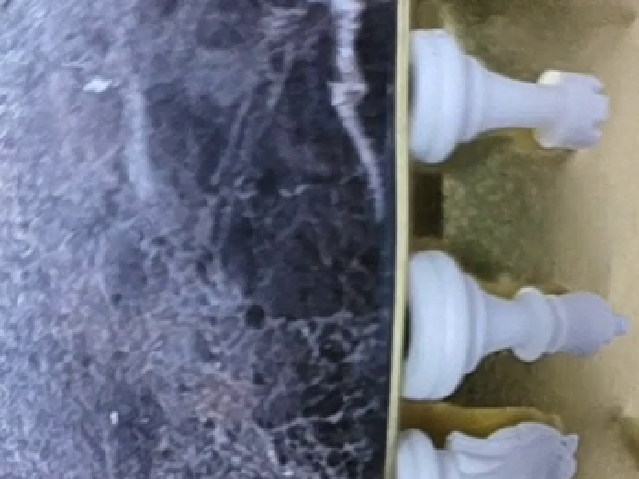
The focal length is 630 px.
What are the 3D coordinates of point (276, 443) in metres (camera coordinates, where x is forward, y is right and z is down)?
(0.094, -0.007, 0.031)

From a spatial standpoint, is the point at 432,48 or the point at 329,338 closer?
the point at 432,48

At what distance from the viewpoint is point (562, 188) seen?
0.294 ft

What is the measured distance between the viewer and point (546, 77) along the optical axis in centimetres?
8.1

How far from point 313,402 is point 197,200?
0.035m

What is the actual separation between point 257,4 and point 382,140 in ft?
0.092

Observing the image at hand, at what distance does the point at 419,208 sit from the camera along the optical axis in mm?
88

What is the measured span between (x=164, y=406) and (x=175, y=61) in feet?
0.171

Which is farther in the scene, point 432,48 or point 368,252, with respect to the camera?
point 368,252

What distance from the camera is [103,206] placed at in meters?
0.091

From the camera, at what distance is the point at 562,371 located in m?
0.091

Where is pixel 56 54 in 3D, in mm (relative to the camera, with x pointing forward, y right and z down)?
(89, -41, -29)

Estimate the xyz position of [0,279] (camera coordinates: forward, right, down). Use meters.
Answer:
(0.090, -0.050, 0.005)

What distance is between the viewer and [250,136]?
0.300 ft

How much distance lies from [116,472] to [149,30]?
0.069m

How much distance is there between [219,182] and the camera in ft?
0.301

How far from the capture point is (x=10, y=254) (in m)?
0.090

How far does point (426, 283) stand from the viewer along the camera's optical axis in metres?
0.075

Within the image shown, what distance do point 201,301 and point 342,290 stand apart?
0.021 meters

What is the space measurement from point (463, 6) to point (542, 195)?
0.031 m
